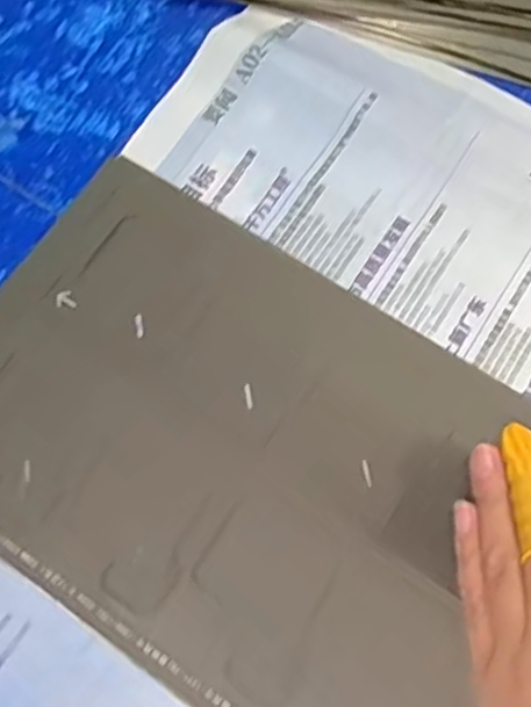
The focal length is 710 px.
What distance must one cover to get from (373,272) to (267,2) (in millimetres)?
167

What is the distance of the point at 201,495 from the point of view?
0.327m

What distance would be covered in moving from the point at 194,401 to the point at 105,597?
86 mm

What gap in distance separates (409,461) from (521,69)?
0.209 meters

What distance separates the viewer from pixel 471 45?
1.134ft

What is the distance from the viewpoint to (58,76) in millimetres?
397

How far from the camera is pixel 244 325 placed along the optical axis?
1.117 ft

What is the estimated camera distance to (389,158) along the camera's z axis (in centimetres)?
34.5

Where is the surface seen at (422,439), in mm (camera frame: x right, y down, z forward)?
(72, 37, 316)

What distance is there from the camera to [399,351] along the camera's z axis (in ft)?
1.066

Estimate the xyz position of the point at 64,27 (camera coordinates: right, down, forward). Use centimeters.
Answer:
(-10.9, -18.4, 40.6)

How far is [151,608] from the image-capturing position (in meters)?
0.318

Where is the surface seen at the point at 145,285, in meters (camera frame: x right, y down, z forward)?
(-0.054, -0.035, 0.357)

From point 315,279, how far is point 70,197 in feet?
0.442

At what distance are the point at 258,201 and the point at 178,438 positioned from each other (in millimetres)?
119

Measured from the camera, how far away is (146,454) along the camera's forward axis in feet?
1.102

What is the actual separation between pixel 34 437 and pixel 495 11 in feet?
1.008

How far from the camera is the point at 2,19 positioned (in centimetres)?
41.4
